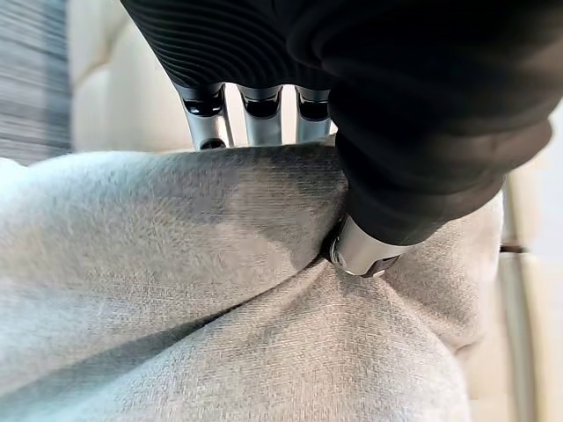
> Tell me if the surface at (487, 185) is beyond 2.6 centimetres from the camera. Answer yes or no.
Yes
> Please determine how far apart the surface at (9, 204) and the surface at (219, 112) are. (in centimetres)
8.6 centimetres
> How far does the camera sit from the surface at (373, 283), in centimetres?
10.2 centimetres
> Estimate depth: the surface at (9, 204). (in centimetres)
8.7 centimetres
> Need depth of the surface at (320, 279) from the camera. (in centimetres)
9.9 centimetres
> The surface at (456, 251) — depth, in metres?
0.104 metres
